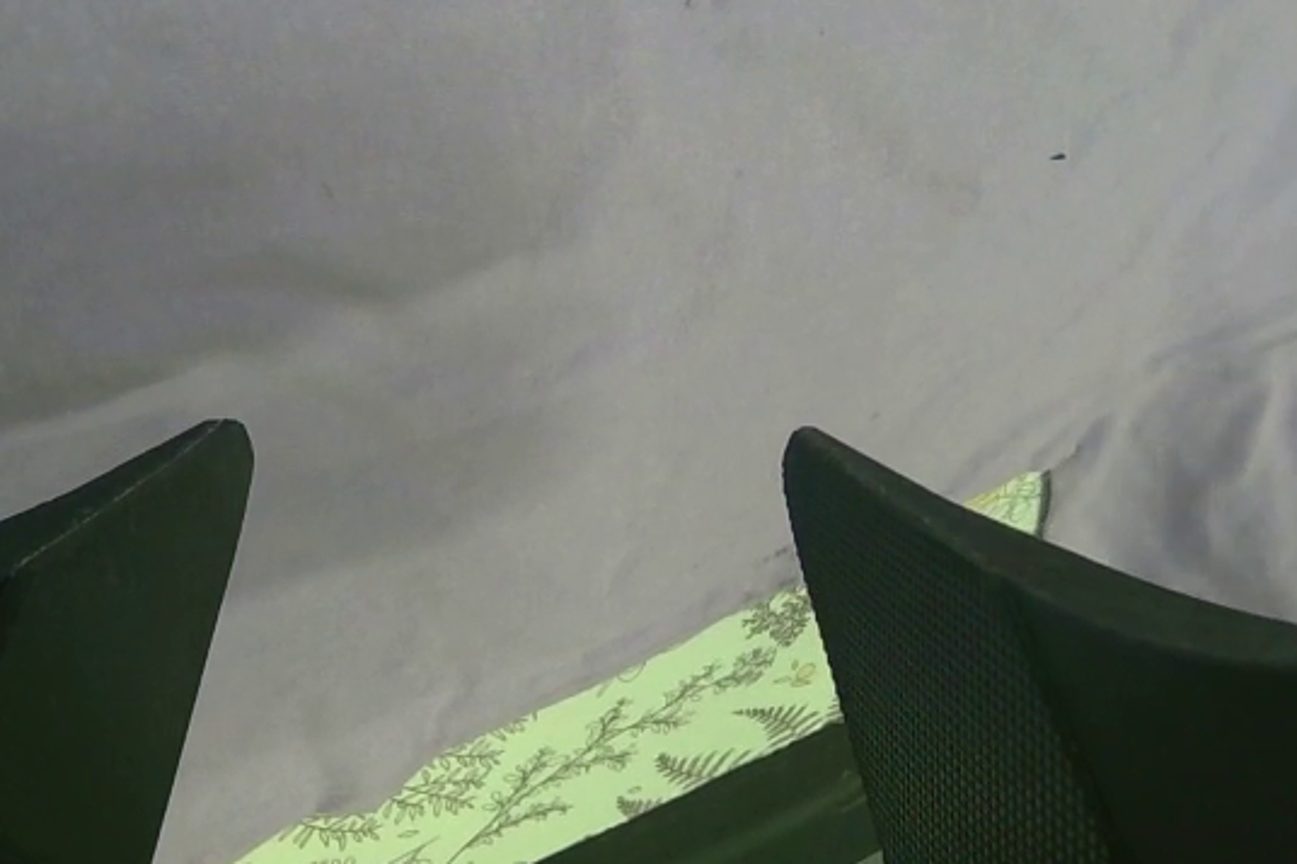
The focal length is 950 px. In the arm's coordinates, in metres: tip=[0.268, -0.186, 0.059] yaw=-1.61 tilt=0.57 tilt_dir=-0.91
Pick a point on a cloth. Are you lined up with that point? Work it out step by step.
Cloth: at (528, 127)
Where the gripper would land: (420, 330)
Offset right in the image ≈ 0.022 m
Offset up in the image ≈ 0.037 m
Image right, in the arm's axes = (cos(yaw), sin(yaw)) = (cos(-1.61), sin(-1.61)) = (-0.039, -0.999)
Image up, in the arm's axes = (-sin(yaw), cos(yaw)) = (0.999, -0.039)
Move = offset right × image right + offset up × image up = 0.022 × (-0.039, -0.999) + 0.037 × (0.999, -0.039) = (0.036, -0.023) m
Goal = tip + move = (0.268, -0.186) + (0.036, -0.023) = (0.304, -0.209) m
Distance to move = √(0.036² + (-0.023)²) = 0.043 m
Lined up (within 0.02 m)? 0.043 ≥ 0.02, so no
